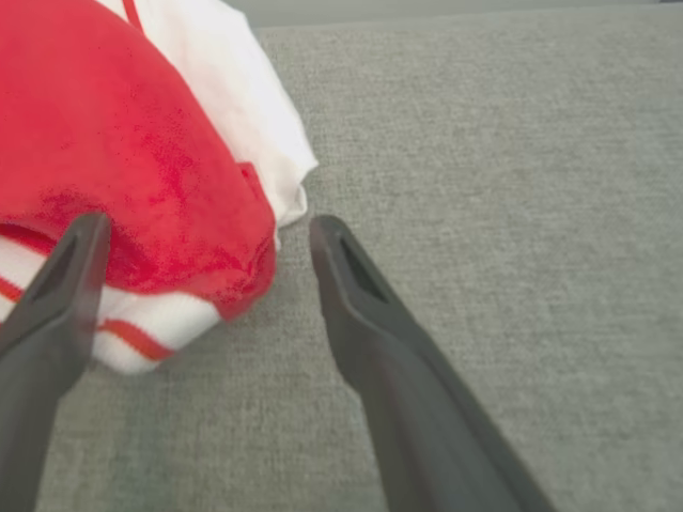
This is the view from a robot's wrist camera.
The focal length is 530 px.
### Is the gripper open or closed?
The gripper is open.

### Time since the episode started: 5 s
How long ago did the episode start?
5 seconds ago

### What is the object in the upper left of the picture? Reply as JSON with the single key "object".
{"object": "red and white cloth"}

### Do you think the surface at (303, 501) or the grey cloth-covered table @ (609, 252) is closer to the camera?
surface at (303, 501)

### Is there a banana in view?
No, there is no banana in view.

### Are the camera and the surface at (469, 438) more than 10 centimeters apart? True or false?
False.

